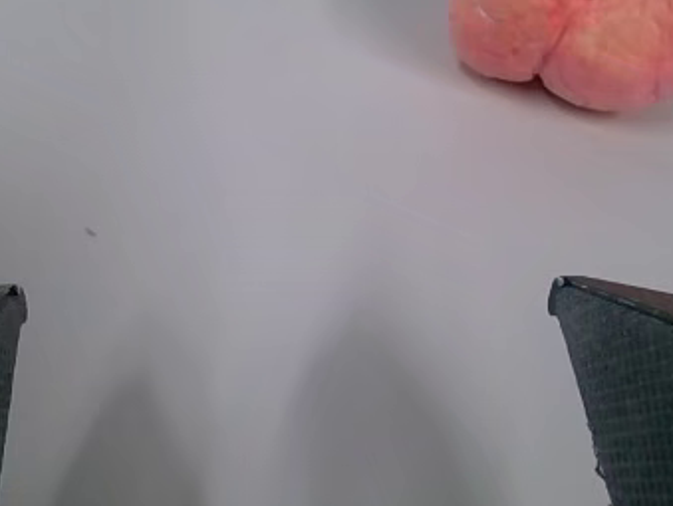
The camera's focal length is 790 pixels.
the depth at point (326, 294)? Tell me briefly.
Point (326, 294) is at a depth of 0.154 meters.
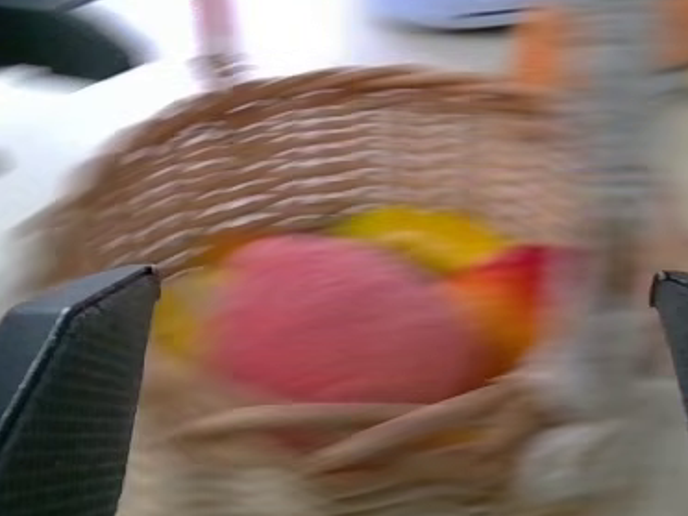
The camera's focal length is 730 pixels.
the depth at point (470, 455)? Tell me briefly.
Point (470, 455) is at a depth of 0.127 meters.
